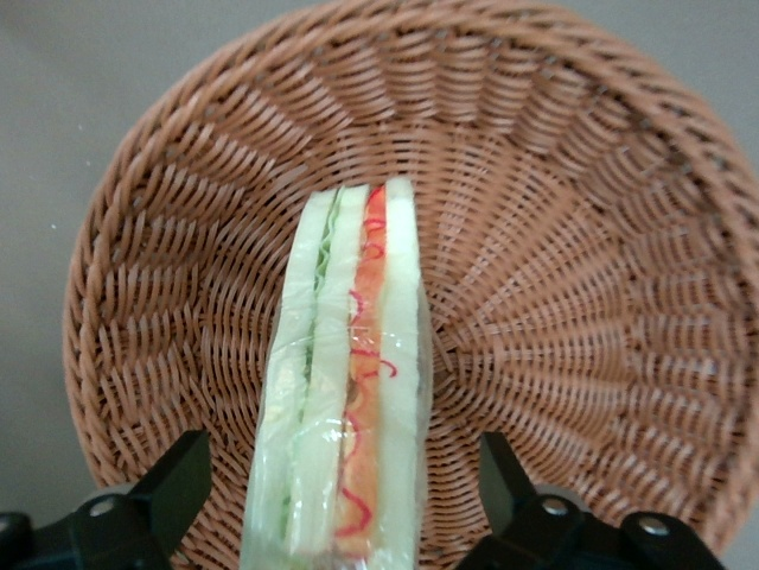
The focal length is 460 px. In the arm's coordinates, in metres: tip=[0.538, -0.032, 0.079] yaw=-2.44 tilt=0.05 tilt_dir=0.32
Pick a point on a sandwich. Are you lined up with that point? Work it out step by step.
Sandwich: pixel (348, 404)
Where the gripper would land: (348, 438)
Error right in the picture ≈ 0.003 m
Error up in the picture ≈ 0.022 m
Picture right, in the arm's axes = (cos(yaw), sin(yaw)) = (cos(-2.44), sin(-2.44)) = (-0.764, -0.645)
Picture up, in the arm's axes = (-sin(yaw), cos(yaw)) = (0.645, -0.764)
Move = error right × picture right + error up × picture up = 0.003 × (-0.764, -0.645) + 0.022 × (0.645, -0.764) = (0.012, -0.019) m
Goal = tip + move = (0.538, -0.032) + (0.012, -0.019) = (0.550, -0.051) m
Distance to move = √(0.012² + (-0.019)²) = 0.022 m
Lined up (within 0.02 m)? 0.022 ≥ 0.02, so no
